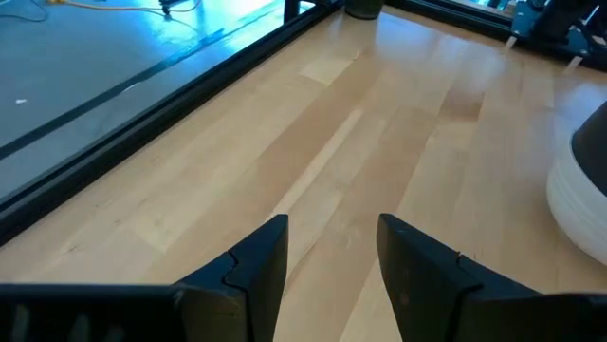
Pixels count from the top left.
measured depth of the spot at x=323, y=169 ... 310 millimeters
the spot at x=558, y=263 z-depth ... 267 millimeters
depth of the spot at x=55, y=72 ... 1523 millimeters
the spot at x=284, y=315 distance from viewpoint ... 214 millimeters
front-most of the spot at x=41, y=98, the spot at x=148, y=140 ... the spot at x=148, y=140
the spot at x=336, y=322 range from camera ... 215 millimeters
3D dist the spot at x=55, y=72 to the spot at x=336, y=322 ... 1929 millimeters
